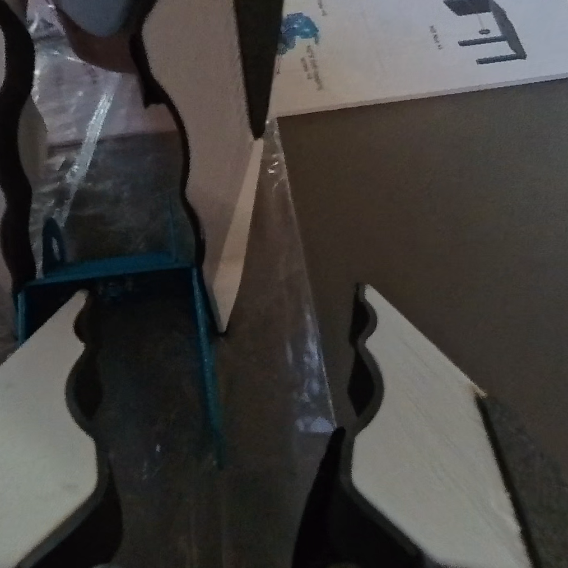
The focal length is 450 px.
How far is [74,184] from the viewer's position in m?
0.178

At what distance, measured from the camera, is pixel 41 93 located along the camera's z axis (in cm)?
19.4

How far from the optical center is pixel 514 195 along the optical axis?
0.203 metres

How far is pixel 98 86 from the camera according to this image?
19.9 centimetres
